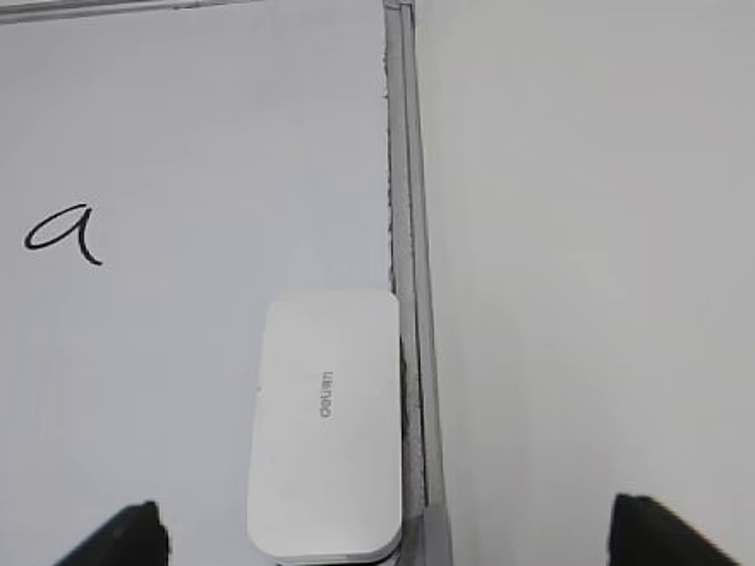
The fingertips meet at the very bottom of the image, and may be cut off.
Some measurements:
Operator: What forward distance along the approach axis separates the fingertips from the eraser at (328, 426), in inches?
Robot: Approx. 8.4 inches
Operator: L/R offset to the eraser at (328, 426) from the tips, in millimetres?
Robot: 19 millimetres to the left
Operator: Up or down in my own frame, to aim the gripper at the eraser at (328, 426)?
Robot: Down
